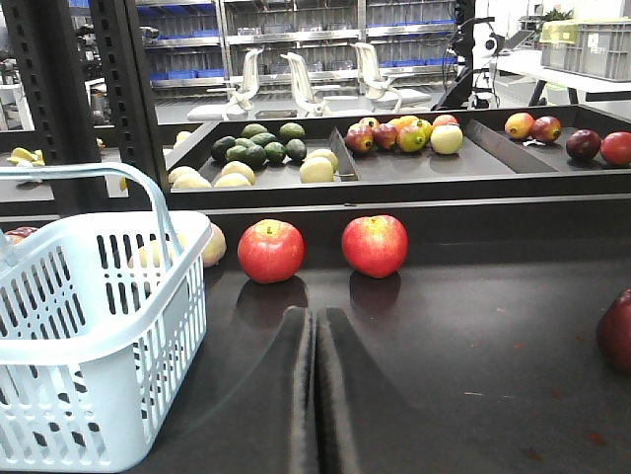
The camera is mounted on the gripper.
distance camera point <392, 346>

I'd say 56.4 cm.

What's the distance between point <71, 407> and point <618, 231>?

roughly 80.9 cm

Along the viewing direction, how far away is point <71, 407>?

Maybe 38.4 cm.

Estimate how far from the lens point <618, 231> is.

About 79.6 cm from the camera.

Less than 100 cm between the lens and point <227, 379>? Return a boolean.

True

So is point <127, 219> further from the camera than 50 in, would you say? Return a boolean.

False

